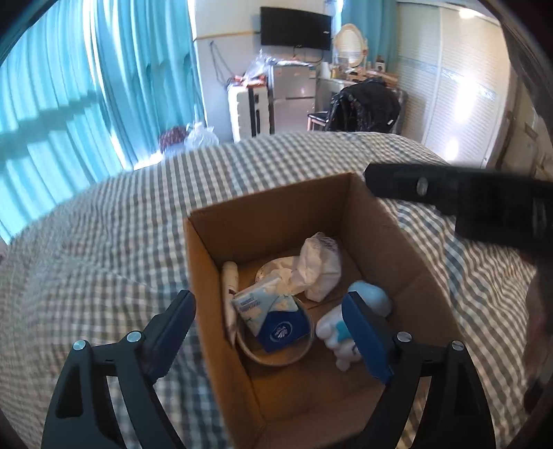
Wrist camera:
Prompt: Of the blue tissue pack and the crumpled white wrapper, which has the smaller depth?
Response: blue tissue pack

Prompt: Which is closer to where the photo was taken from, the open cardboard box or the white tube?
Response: white tube

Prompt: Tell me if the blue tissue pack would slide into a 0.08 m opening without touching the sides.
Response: yes

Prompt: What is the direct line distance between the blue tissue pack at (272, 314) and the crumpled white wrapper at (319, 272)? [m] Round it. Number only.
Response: 0.07

